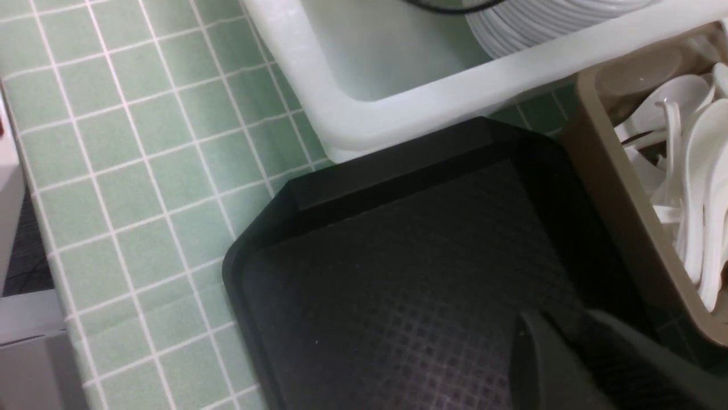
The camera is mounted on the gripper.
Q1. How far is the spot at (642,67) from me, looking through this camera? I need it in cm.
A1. It's 45.2 cm away.

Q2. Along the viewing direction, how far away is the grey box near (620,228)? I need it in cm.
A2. Somewhere near 40.7 cm.

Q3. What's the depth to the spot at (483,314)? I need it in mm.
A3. 412 mm, roughly.

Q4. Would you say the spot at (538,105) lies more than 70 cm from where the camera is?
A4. Nope.

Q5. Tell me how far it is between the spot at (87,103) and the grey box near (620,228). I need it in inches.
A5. About 16.9 in apart.

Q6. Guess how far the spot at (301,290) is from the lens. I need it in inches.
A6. 15.4 in or so.

